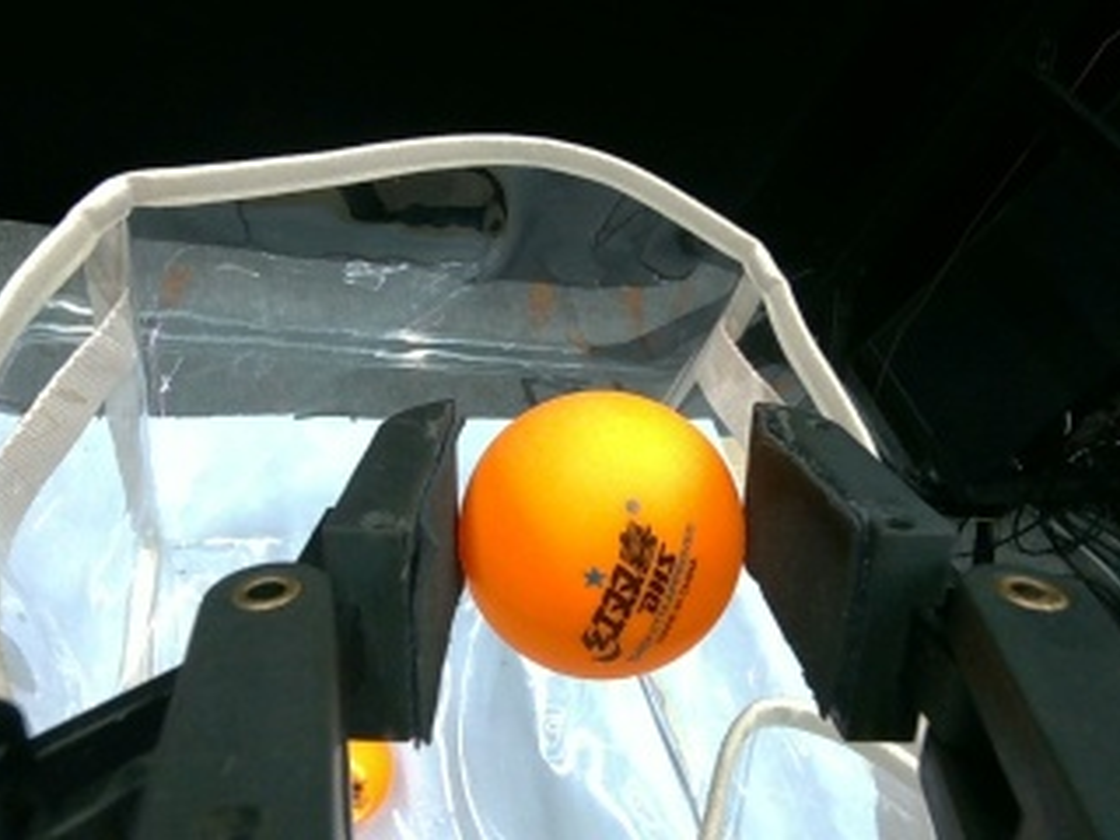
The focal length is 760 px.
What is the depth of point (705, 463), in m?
0.082
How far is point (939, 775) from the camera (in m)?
0.067
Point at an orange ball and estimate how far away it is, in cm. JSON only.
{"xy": [603, 533], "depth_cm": 7.5}
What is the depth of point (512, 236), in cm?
30.0
